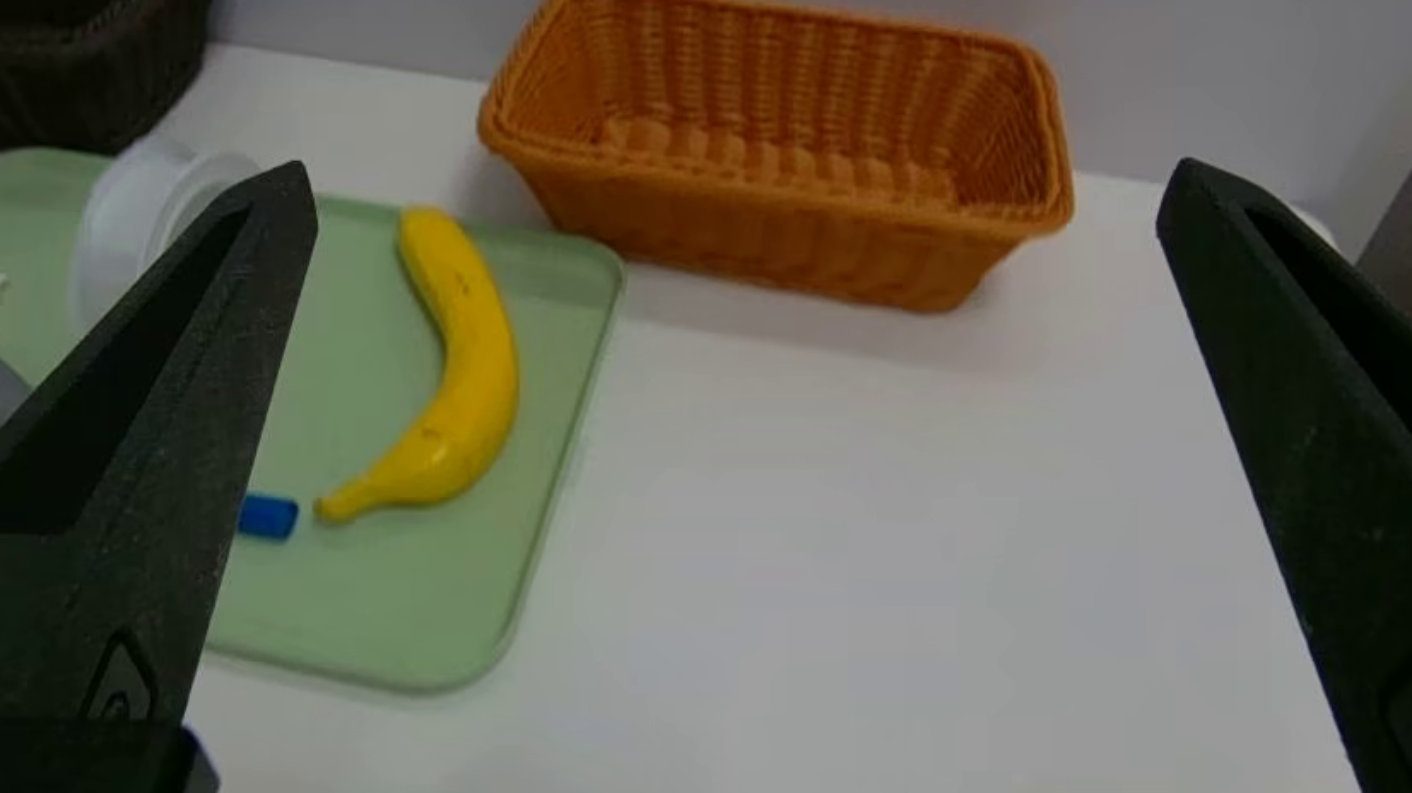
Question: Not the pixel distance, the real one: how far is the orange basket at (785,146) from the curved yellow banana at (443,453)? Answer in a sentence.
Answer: The vector from the orange basket at (785,146) to the curved yellow banana at (443,453) has a length of 329 millimetres.

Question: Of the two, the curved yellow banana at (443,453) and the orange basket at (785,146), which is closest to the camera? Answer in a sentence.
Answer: When the curved yellow banana at (443,453) and the orange basket at (785,146) are compared by distance to the camera, the closer is the curved yellow banana.

